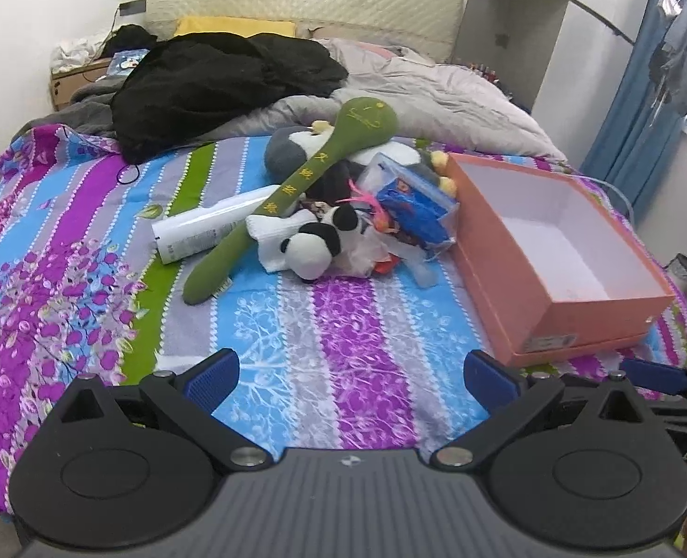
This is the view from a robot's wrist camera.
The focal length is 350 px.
How far away from the viewer does the white tube near (x=204, y=228) sit, in mm? A rough figure will do. Reply in plain English.
Its depth is about 438 millimeters.
Checking: how far is the surface at (x=236, y=12) from my camera right now, in mm? A rough figure will do. Reply in plain English.
Its depth is about 1420 millimeters.
How much distance separates the camera from the small panda plush near (x=314, y=247), in mm? A rough figure will do. Reply in plain English.
Its depth is about 421 millimeters.
Okay, the grey-and-white plush near (x=293, y=149) versus the white sock near (x=272, y=233): which one's closer to the camera? Reply in plain English.
That would be the white sock.
the depth at the surface at (x=80, y=87), in mm? A rough figure will do. Reply in plain English.
It's 1160 millimeters away.
